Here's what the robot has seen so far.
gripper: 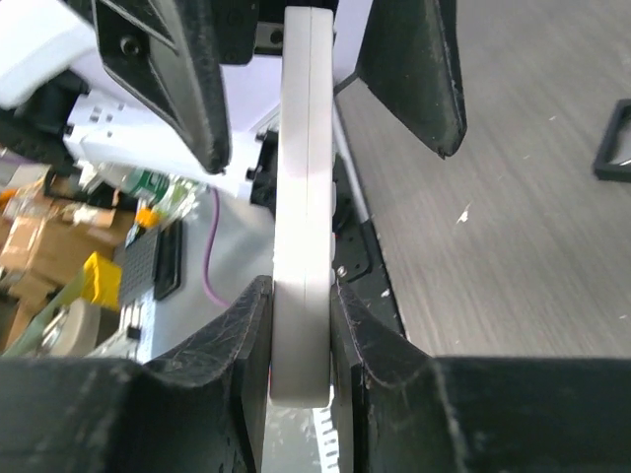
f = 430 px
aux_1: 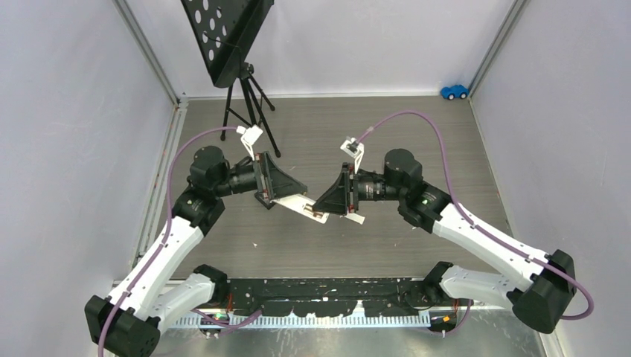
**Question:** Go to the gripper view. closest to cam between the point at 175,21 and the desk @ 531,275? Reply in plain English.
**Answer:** Pretty sure it's the point at 175,21.

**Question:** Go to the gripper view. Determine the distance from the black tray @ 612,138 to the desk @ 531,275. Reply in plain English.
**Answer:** It comes to 13.4 cm.

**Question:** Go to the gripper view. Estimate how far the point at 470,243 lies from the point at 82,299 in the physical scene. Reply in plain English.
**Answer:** Around 228.8 cm, point to point.

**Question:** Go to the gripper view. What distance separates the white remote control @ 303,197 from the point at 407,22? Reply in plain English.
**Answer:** Roughly 7.9 cm in a straight line.

